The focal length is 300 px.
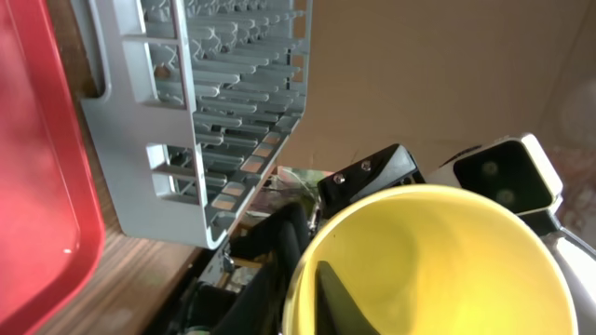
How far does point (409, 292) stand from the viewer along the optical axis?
122 mm

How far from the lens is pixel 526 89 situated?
2.320 feet

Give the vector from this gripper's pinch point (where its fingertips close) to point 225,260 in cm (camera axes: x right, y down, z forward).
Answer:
(-13.4, 13.6, 46.6)

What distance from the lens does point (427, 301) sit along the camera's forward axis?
0.380ft

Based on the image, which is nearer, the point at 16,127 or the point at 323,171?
the point at 16,127

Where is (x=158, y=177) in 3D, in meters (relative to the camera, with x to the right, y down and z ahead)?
(-0.130, 0.008, 0.279)

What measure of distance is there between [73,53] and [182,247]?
0.993 feet

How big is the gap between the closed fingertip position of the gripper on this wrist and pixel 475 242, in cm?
6.0

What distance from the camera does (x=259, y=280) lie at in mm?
77

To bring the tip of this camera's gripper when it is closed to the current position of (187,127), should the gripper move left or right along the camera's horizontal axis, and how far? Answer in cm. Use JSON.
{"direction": "left", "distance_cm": 9.0}

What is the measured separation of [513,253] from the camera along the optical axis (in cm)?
9.2

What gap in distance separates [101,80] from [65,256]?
15.4 centimetres

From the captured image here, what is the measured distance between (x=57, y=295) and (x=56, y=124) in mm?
140

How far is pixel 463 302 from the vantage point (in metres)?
0.106

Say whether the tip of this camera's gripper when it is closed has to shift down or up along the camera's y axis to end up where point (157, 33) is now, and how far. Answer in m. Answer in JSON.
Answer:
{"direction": "up", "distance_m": 0.132}

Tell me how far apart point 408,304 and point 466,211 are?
0.050 m

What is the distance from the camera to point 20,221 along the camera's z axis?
217 millimetres

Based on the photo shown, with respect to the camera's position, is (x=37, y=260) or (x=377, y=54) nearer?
(x=37, y=260)

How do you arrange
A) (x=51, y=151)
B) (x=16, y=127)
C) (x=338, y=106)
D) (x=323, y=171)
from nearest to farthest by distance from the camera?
(x=16, y=127) → (x=51, y=151) → (x=338, y=106) → (x=323, y=171)

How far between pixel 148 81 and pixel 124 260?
0.211 m

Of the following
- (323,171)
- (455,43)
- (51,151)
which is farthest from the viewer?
(323,171)

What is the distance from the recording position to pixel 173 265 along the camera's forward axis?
435 millimetres

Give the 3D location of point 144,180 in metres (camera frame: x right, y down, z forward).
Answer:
(-0.144, 0.011, 0.282)

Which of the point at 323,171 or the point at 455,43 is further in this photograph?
the point at 323,171

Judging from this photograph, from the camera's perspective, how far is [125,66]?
0.227 m

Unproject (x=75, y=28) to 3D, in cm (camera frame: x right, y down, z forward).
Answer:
(-17.1, -10.8, 23.0)

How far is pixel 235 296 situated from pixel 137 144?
295 mm
